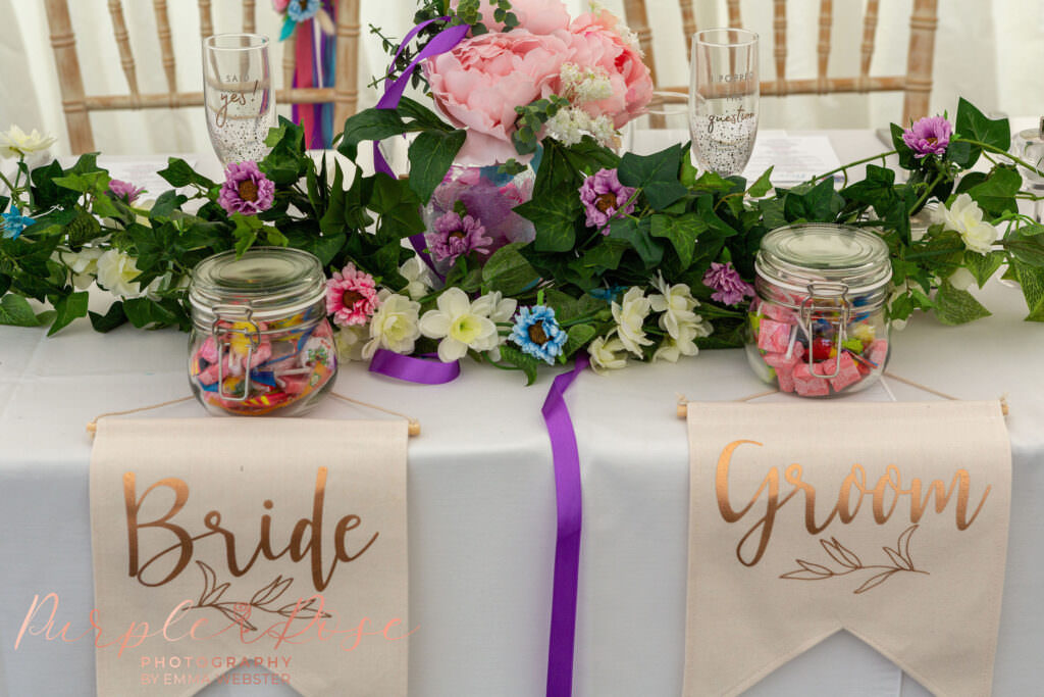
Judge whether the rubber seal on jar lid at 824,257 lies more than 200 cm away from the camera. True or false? false
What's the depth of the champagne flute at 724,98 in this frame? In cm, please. 148.8 cm or so.
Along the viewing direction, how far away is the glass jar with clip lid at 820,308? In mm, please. The camera is 1230 mm from the glass jar with clip lid at 820,308.
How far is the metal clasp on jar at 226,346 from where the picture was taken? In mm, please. Close to 1210 mm.
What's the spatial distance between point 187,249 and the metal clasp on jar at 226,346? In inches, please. It comes to 4.6 in.
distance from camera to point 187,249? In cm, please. The camera is 128.5 cm from point 187,249.
